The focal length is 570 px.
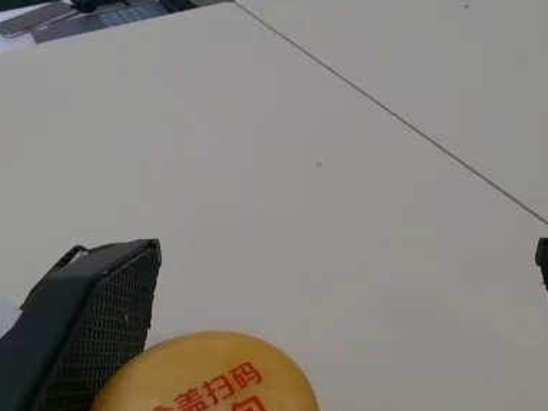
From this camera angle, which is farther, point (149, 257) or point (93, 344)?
point (149, 257)

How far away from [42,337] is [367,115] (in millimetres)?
398

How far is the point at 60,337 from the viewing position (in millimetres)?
67

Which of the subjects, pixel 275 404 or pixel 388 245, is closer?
pixel 275 404

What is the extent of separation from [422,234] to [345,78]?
207 millimetres

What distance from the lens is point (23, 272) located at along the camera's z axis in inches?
12.77

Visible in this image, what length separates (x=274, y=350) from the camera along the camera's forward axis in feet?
0.25

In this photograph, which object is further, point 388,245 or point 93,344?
point 388,245

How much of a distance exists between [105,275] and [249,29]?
544 mm

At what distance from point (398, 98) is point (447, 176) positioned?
0.363 feet

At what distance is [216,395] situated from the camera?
0.07 m

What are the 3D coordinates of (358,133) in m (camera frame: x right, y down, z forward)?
(0.063, -0.053, 0.421)

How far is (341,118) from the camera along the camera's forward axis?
0.44m

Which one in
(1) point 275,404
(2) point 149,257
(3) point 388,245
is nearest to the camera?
(1) point 275,404

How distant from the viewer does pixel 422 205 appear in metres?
0.35

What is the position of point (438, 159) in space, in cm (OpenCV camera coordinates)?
(11.5, -3.2, 39.0)

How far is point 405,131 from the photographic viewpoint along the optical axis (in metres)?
0.42

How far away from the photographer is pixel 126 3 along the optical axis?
3.317ft

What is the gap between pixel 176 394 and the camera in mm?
70

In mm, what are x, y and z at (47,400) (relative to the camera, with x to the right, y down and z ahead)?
(-25, 21, 62)

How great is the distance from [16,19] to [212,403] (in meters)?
1.07

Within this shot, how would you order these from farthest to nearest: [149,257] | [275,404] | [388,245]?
[388,245] > [149,257] > [275,404]
